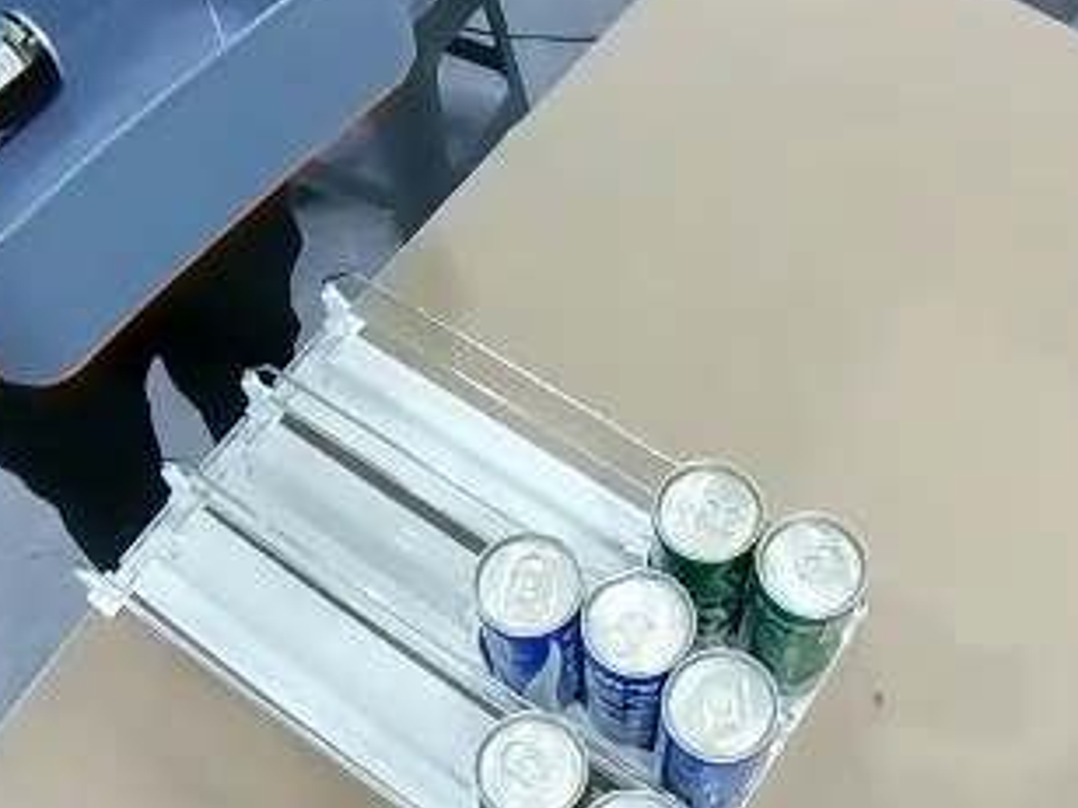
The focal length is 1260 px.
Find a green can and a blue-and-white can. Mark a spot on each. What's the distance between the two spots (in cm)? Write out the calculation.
Green can: at (810, 571), depth ≈ 56.8 cm
Blue-and-white can: at (530, 578), depth ≈ 56.8 cm
Gap across the image ≈ 12.7 cm
Depth gap = 56.8 − 56.8 = 0.0 cm
Straight-line distance = √(gap across the image² + depth gap²) = √(12.7² + 0.0²) = 12.7 cm
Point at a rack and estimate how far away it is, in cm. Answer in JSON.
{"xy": [306, 564], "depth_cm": 71.2}
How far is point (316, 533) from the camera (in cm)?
72.1
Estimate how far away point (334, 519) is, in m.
0.725
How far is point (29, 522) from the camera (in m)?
1.697
